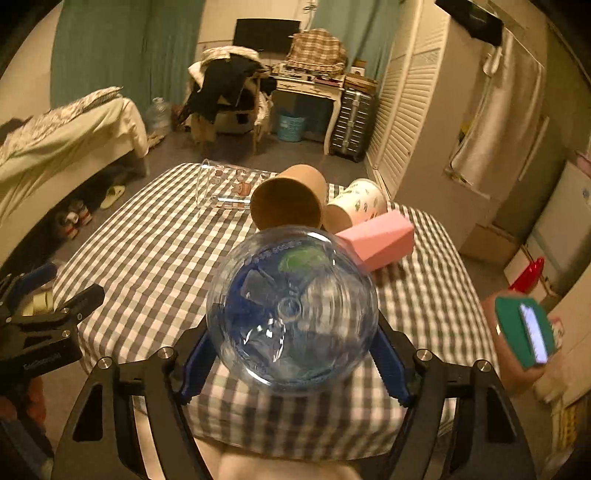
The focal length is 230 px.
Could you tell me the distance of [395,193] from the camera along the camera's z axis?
1.115 metres

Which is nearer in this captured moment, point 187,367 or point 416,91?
point 187,367

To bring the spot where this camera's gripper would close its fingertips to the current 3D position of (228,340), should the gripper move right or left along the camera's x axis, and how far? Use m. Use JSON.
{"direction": "left", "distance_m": 0.028}

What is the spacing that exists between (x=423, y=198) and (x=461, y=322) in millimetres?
1040

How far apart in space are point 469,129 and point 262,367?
1281mm

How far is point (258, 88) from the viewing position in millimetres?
1403

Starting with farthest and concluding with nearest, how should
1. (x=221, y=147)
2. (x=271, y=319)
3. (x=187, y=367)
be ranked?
(x=221, y=147), (x=271, y=319), (x=187, y=367)

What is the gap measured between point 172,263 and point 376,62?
104.60 inches

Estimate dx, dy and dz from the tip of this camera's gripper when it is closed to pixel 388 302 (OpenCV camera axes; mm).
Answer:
(104, 26, 107)

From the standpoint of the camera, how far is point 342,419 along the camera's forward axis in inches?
5.52

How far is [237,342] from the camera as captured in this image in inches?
3.29

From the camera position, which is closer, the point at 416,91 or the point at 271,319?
the point at 271,319

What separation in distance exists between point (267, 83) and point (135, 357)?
75.48 inches

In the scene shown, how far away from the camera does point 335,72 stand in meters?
1.751

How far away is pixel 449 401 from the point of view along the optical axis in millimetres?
148

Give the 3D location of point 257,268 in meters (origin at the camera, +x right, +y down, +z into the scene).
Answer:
(-0.017, 0.009, 0.098)

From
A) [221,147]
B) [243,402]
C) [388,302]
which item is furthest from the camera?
[221,147]

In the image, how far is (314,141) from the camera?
236.5 cm

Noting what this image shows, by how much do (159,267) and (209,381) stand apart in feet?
0.458

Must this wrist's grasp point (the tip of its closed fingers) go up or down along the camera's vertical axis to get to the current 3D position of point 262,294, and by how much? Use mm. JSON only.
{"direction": "up", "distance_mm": 17}

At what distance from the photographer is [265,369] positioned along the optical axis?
0.263 ft

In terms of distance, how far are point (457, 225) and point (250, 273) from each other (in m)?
1.449

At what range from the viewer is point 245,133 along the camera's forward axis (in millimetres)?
2169

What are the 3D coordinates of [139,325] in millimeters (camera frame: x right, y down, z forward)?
(-147, 73, 168)

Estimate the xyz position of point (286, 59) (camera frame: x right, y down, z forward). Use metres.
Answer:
(-0.098, -1.949, 1.765)

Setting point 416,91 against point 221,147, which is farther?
point 221,147

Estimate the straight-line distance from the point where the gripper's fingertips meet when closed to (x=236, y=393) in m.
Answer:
0.092
